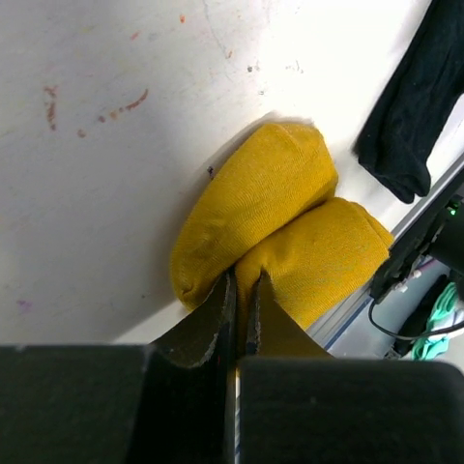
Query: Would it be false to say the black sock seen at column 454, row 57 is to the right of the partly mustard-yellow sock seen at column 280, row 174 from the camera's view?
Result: no
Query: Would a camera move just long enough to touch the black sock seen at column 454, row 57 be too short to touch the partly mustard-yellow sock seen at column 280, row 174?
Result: no
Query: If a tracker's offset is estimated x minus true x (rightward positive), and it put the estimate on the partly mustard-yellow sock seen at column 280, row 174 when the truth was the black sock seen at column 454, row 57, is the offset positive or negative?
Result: negative
